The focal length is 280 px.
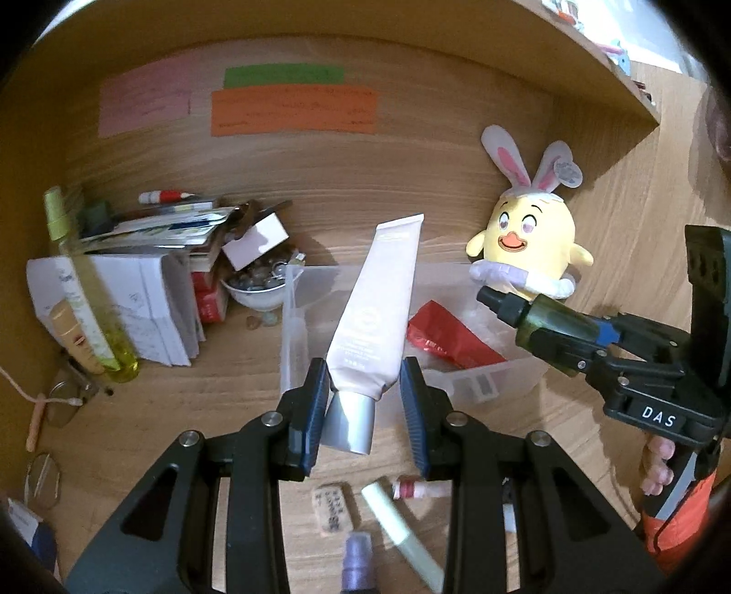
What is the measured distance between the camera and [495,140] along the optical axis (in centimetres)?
34.2

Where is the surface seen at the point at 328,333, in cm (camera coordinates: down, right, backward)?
(4.4, -4.3, -32.3)

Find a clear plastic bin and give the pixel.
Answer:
(293, 329)

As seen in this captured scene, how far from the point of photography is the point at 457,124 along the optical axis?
0.34 metres

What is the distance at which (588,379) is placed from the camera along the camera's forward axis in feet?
0.38

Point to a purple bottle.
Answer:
[359, 562]

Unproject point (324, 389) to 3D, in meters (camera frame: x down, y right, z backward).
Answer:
(0.035, -0.015, -0.100)

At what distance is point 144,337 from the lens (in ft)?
0.74

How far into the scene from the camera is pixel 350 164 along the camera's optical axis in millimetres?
342

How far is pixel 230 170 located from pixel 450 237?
35.3cm

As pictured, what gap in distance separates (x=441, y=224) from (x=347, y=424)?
393mm

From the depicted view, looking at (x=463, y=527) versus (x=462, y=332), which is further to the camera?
(x=462, y=332)

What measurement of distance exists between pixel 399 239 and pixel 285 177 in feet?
0.77

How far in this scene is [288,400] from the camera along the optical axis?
91 millimetres

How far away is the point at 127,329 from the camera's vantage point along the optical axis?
21.9cm

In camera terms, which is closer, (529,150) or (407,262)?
(407,262)

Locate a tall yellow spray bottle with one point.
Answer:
[78, 283]

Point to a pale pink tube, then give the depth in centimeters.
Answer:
(379, 301), 13.4 centimeters

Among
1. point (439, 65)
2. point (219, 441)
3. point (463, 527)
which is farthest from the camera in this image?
point (439, 65)

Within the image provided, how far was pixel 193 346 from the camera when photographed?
0.26m

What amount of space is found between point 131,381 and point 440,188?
0.49 meters
